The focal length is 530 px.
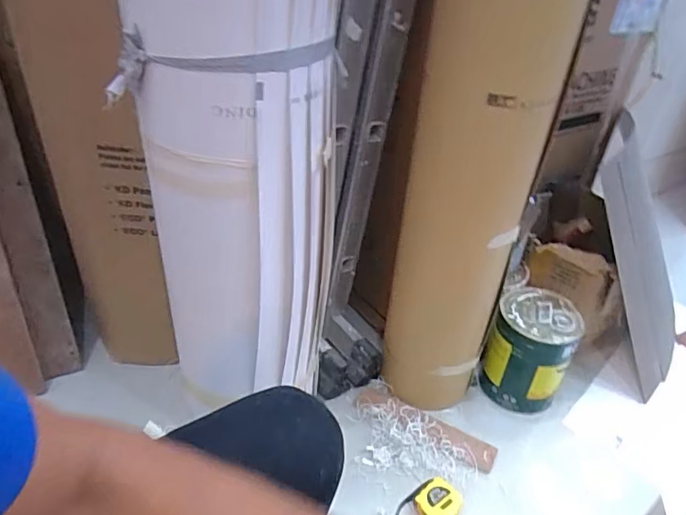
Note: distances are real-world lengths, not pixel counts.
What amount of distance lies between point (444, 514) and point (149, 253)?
658 mm

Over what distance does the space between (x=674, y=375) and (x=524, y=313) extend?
0.448 m

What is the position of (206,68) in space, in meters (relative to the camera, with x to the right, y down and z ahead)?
(-0.139, -0.193, 0.558)

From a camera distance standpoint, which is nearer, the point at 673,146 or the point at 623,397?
the point at 623,397

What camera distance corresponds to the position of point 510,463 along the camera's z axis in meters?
0.962

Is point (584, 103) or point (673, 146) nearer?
point (584, 103)

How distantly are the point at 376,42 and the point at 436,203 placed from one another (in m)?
0.282

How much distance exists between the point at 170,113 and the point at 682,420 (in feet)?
3.657

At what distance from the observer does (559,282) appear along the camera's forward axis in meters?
1.110

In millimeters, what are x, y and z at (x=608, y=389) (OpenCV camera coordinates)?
(576, 286, 1124)

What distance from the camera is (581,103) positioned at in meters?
1.147

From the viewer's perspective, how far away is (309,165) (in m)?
0.686

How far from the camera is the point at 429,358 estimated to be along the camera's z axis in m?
0.997

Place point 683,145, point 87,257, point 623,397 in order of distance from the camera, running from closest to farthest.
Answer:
1. point 87,257
2. point 623,397
3. point 683,145

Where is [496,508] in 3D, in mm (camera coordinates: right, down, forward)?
(266, 433, 901)

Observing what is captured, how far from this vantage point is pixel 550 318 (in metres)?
1.000

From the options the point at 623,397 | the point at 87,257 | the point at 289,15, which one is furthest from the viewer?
the point at 623,397

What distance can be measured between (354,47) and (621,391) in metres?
0.893

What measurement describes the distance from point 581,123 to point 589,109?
0.035m

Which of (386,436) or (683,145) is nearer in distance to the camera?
(386,436)

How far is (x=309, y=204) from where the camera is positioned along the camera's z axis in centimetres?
72.0

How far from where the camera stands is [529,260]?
1122 millimetres

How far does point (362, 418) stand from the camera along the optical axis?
1.001m
